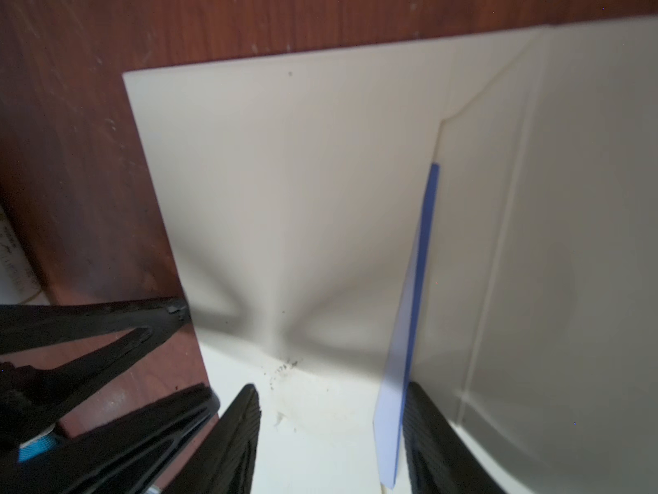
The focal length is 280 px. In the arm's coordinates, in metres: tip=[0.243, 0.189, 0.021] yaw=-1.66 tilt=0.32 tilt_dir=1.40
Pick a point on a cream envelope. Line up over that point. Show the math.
Cream envelope: at (566, 366)
Spot straight below the gripper: (336, 369)
Offset right in the picture ~ 0.065 m
Offset up in the picture ~ 0.025 m
Picture right, in the arm's axes = (cos(yaw), sin(yaw)) = (cos(-1.66), sin(-1.66)) = (-0.089, -0.996)
Picture up, in the arm's axes = (-sin(yaw), cos(yaw)) = (0.996, -0.089)
Move = offset right * picture right + offset up * picture up = 0.065 * (-0.089, -0.996) + 0.025 * (0.996, -0.089) = (0.019, -0.067) m
Goal = tip + move = (0.243, 0.189) + (0.019, -0.067) = (0.262, 0.122) m
Distance to move = sqrt(0.019**2 + (-0.067)**2) = 0.070 m
Already lined up (within 0.02 m)? 0.070 >= 0.02, so no
